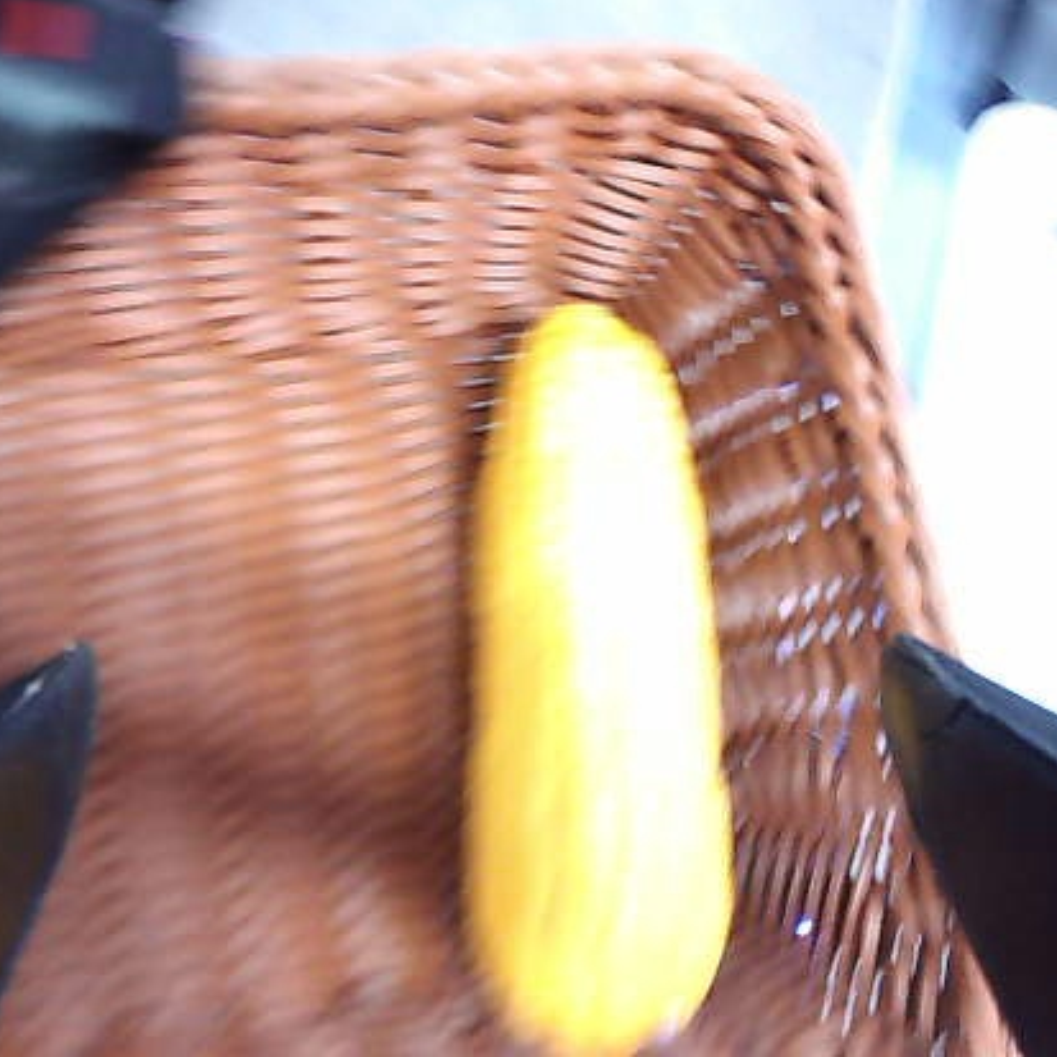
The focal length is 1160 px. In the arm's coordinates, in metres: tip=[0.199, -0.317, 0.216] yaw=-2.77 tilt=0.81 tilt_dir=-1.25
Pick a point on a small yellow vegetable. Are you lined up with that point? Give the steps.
Small yellow vegetable: pixel (600, 702)
Where the gripper would land if it went straight down: (453, 871)
Gap right in the picture ~ 0.029 m
Gap up in the picture ~ 0.024 m
Picture right, in the arm's axes = (cos(yaw), sin(yaw)) = (cos(-2.77), sin(-2.77)) = (-0.932, -0.363)
Picture up, in the arm's axes = (-sin(yaw), cos(yaw)) = (0.363, -0.932)
Move = gap right * picture right + gap up * picture up = 0.029 * (-0.932, -0.363) + 0.024 * (0.363, -0.932) = (-0.018, -0.033) m
Goal = tip + move = (0.199, -0.317) + (-0.018, -0.033) = (0.181, -0.350) m
Distance to move = sqrt((-0.018)**2 + (-0.033)**2) = 0.038 m
Lined up (within 0.02 m)? 0.038 >= 0.02, so no
